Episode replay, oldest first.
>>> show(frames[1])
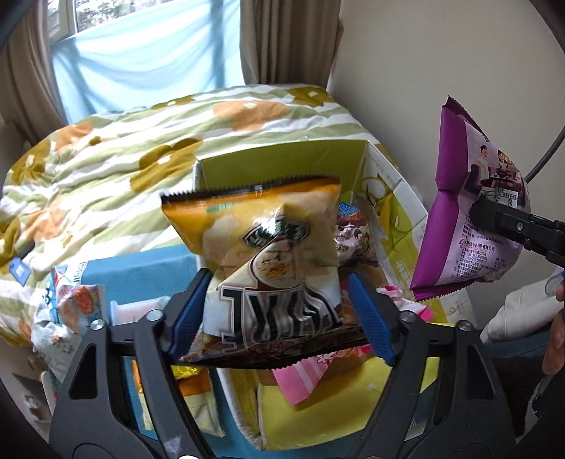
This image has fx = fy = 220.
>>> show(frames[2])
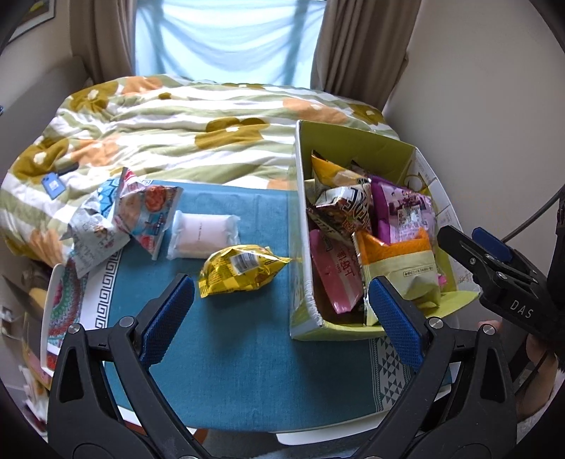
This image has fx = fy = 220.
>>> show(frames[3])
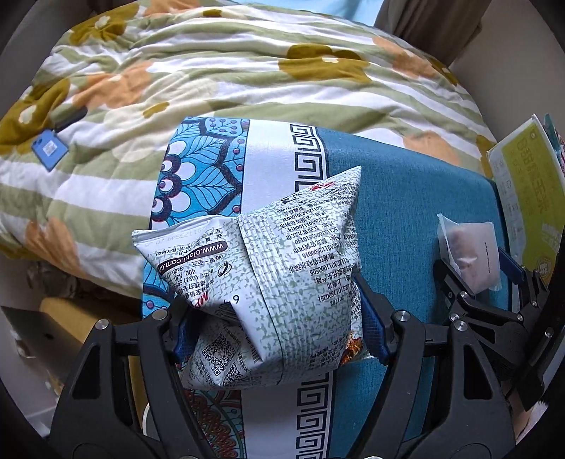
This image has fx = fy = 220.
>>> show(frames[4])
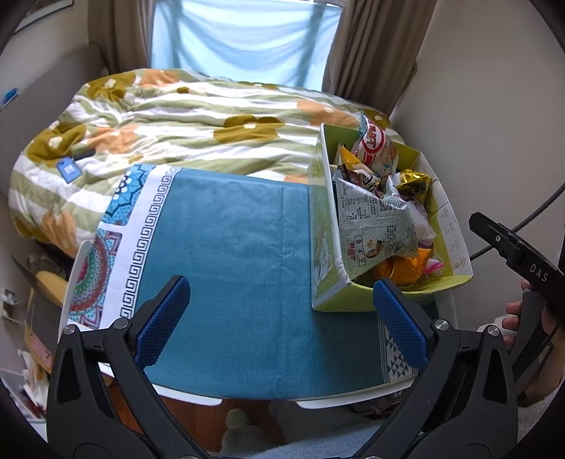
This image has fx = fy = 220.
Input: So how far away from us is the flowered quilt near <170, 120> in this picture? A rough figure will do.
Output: 32 inches.
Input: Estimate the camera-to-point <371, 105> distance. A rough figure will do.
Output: 49 inches.
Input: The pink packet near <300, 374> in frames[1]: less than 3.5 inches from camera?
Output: Nope.
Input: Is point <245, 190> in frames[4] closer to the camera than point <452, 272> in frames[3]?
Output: Nope.
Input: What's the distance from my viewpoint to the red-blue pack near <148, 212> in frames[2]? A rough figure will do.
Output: 11 inches.
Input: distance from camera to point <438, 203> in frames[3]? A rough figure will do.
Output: 7 inches.
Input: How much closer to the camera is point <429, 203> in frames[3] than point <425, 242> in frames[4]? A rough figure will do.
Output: 4 inches.
